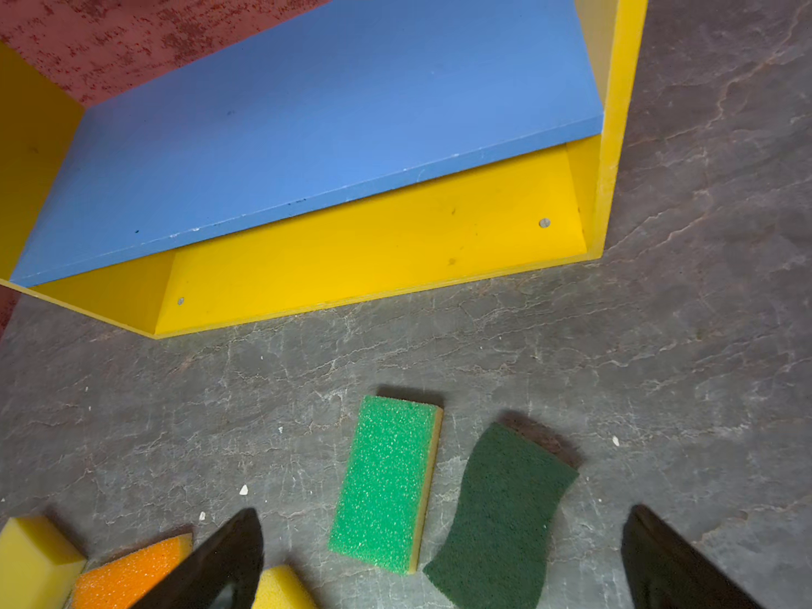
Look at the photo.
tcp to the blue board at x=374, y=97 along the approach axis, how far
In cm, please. About 23.3 centimetres along the axis.
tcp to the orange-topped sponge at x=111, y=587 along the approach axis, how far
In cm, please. About 13.6 centimetres along the axis.
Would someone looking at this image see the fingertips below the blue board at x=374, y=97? Yes.
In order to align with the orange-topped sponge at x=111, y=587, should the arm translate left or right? My answer: left.
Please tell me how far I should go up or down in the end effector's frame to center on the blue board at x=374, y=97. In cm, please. Moving 10.1 centimetres up aligns it.
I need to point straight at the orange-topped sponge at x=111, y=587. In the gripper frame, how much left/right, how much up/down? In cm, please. It's 28.8 centimetres to the left and 26.0 centimetres down in the gripper's frame.
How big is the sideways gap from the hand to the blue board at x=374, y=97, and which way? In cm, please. Estimate: 3.9 centimetres to the left.
